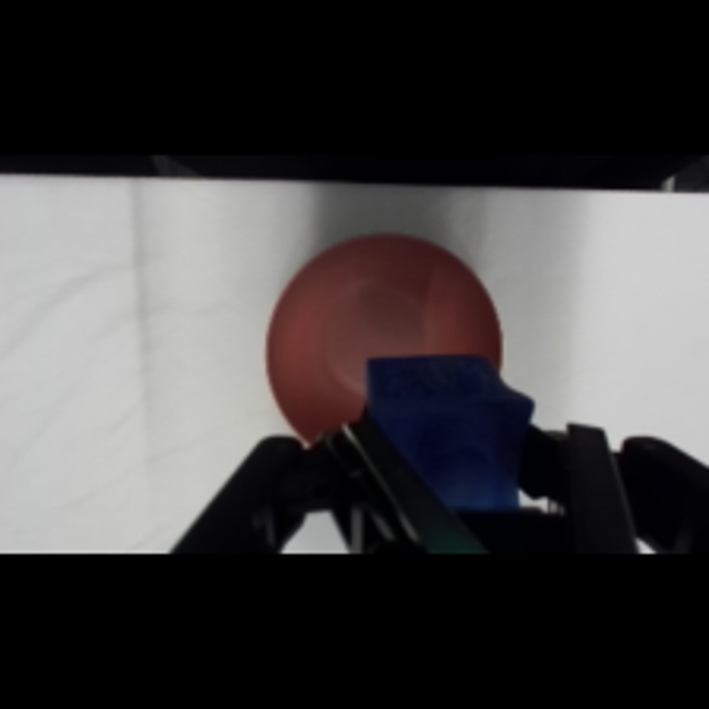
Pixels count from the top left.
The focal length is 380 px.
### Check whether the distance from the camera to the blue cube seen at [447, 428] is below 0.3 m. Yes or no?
Yes.

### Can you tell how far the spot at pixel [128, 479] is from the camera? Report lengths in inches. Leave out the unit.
13.6

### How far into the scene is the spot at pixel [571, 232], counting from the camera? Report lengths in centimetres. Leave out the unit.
33.9

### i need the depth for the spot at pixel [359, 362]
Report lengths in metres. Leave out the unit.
0.341

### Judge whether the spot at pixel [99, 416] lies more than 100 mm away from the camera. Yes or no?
Yes.

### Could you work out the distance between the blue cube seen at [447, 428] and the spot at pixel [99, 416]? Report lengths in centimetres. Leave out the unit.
33.4

